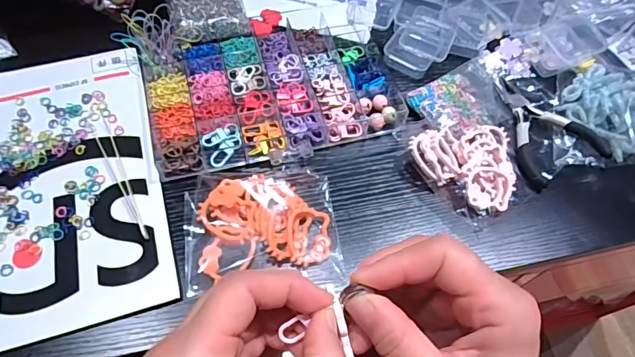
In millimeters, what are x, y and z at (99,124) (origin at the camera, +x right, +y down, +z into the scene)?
(-182, -45, 368)

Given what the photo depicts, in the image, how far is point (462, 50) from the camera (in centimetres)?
42.4

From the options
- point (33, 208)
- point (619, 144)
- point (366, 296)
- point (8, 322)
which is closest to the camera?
point (366, 296)

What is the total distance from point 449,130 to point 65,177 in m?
0.310

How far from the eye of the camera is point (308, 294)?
21.4 centimetres

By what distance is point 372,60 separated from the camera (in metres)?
0.413

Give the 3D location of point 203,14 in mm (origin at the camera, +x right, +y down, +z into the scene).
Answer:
(-107, -154, 418)

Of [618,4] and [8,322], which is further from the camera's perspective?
[618,4]

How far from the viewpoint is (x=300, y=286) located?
213 millimetres

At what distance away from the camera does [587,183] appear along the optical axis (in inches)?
15.03

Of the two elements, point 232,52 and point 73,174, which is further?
point 232,52

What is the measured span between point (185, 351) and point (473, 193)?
0.804 ft

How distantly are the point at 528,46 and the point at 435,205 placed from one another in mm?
199

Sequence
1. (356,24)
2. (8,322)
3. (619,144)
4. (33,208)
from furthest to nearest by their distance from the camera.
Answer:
(356,24) > (619,144) > (33,208) > (8,322)

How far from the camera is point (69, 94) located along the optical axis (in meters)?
0.377

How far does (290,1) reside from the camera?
0.454 meters

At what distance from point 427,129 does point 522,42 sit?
0.483ft

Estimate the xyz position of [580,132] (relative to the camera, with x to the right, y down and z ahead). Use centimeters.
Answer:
(22.3, -3.9, 37.5)

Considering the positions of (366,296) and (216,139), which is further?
(216,139)

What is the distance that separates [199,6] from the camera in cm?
42.2

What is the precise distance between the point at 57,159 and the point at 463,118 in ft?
1.097

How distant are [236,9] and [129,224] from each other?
0.230m

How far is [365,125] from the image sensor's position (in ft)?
1.241
